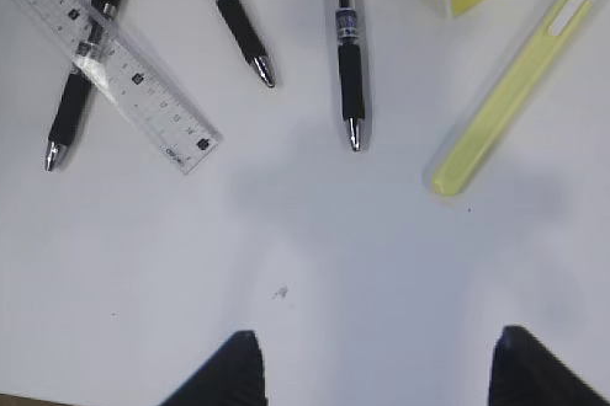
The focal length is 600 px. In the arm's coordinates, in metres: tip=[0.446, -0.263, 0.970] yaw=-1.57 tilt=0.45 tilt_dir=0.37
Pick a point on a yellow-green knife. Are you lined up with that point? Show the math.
Yellow-green knife: at (568, 11)
Where the gripper would land: (429, 265)
Offset right in the image ≈ 0.067 m
Offset up in the image ≈ 0.122 m
Image right, in the arm's axes = (cos(yaw), sin(yaw)) = (cos(-1.57), sin(-1.57)) = (0.001, -1.000)
Image up, in the arm's axes = (-sin(yaw), cos(yaw)) = (1.000, 0.001)
Move = offset right × image right + offset up × image up = 0.067 × (0.001, -1.000) + 0.122 × (1.000, 0.001) = (0.122, -0.067) m
Goal = tip + move = (0.446, -0.263) + (0.122, -0.067) = (0.568, -0.330) m
Length of the move = √(0.122² + (-0.067)²) = 0.139 m
Lined up (within 0.02 m)? 0.139 ≥ 0.02, so no
